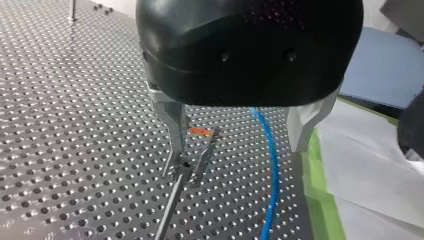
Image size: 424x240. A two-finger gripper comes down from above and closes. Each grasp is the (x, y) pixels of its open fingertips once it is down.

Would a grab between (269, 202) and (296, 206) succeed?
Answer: No

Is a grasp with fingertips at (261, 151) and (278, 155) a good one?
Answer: Yes

